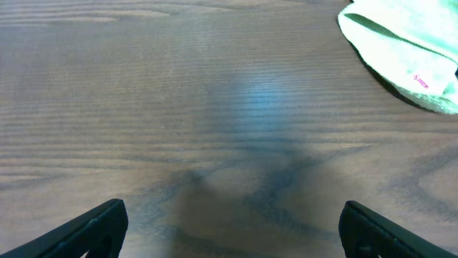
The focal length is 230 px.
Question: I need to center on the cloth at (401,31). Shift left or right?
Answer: Right, as far as I can tell.

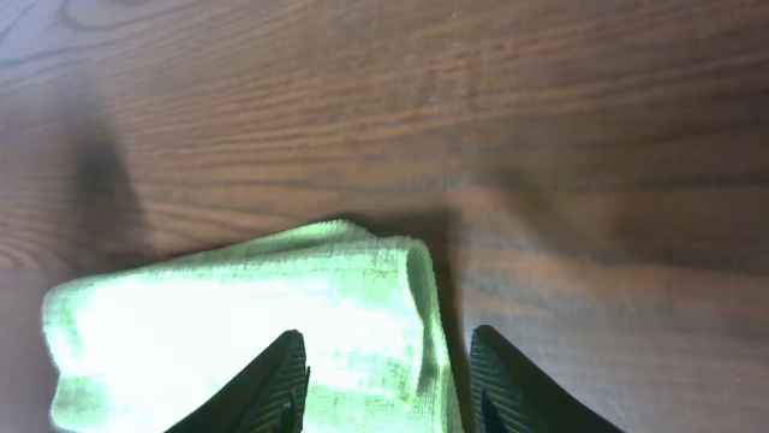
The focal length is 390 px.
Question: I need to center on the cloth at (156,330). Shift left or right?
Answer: Left, as far as I can tell.

